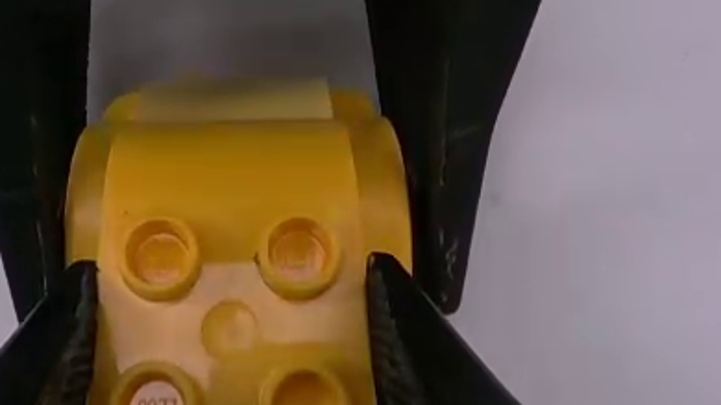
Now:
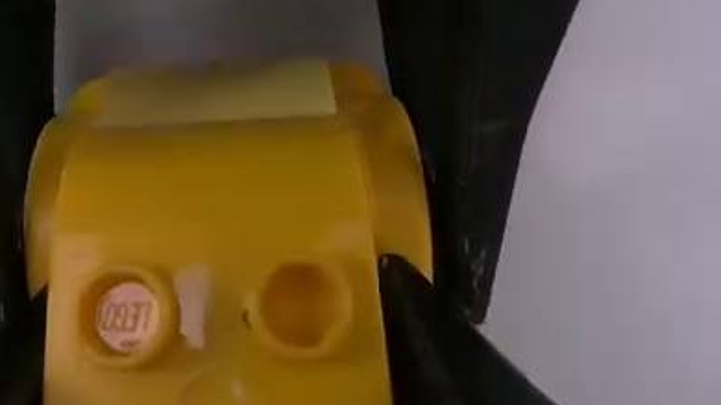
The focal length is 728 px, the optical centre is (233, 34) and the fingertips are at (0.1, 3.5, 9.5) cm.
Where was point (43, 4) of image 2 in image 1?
[81, 31]
